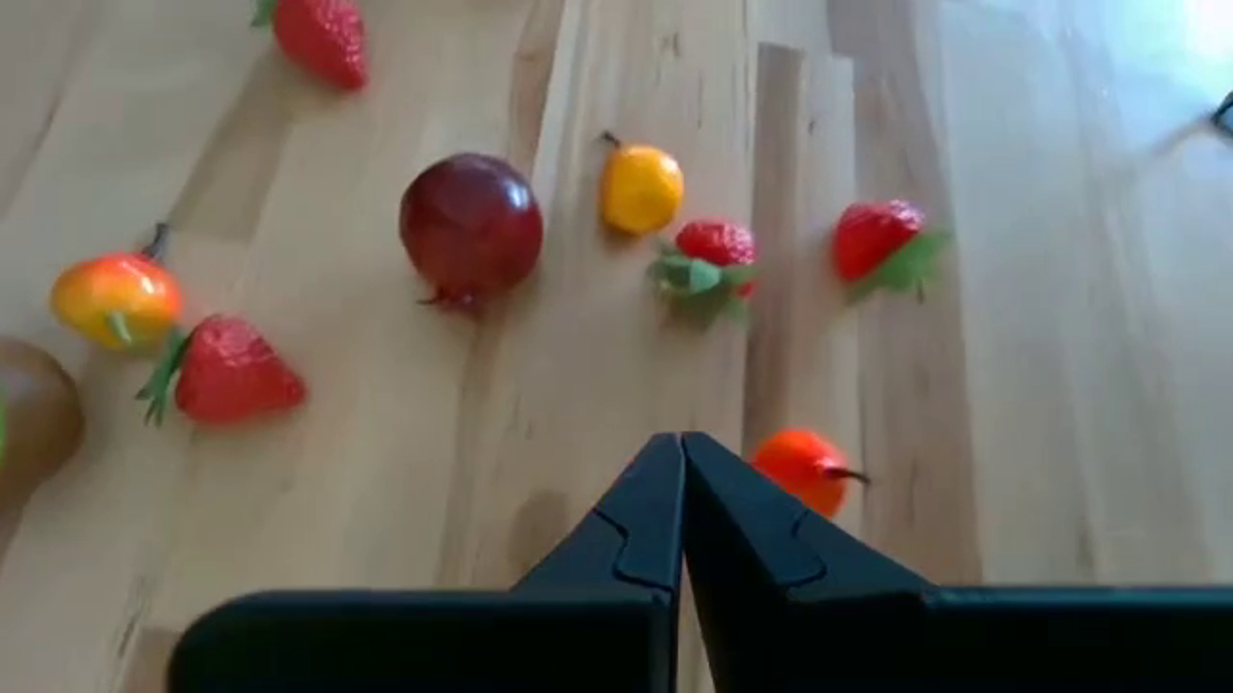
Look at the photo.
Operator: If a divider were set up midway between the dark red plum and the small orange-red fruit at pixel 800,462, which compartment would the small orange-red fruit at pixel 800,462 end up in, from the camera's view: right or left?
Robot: right
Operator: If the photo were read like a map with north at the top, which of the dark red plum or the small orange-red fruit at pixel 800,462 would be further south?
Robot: the small orange-red fruit
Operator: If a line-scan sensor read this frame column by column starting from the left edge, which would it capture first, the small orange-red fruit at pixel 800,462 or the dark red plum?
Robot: the dark red plum
